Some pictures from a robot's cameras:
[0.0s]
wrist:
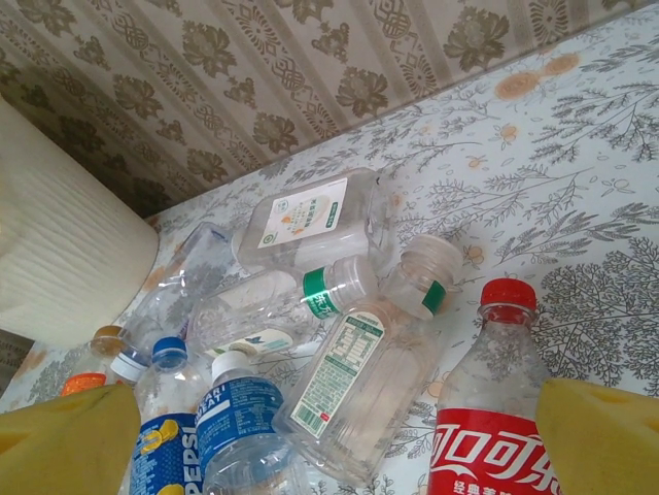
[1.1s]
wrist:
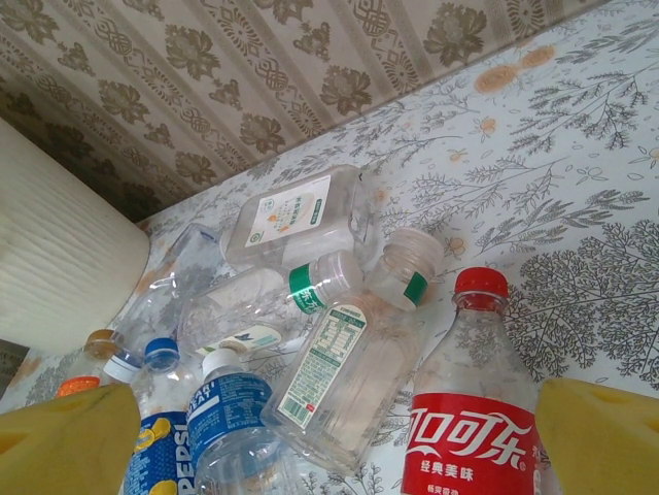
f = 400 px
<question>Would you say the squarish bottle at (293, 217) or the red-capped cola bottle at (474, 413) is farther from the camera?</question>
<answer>the squarish bottle</answer>
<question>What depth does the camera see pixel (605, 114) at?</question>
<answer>0.304 m</answer>
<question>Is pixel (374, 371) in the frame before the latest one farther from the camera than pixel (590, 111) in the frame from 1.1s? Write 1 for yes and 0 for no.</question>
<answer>0</answer>
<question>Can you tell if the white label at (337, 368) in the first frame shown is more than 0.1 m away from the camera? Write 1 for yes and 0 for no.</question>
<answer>1</answer>
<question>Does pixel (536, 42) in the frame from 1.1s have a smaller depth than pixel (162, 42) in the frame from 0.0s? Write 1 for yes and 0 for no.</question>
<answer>1</answer>
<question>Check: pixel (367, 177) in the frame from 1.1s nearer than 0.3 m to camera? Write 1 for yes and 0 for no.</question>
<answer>0</answer>
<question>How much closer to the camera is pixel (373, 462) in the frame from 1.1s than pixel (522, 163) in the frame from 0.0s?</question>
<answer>0.079 m</answer>
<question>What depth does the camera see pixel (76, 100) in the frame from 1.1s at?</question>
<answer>0.561 m</answer>
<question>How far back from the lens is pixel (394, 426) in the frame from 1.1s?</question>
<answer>0.258 m</answer>
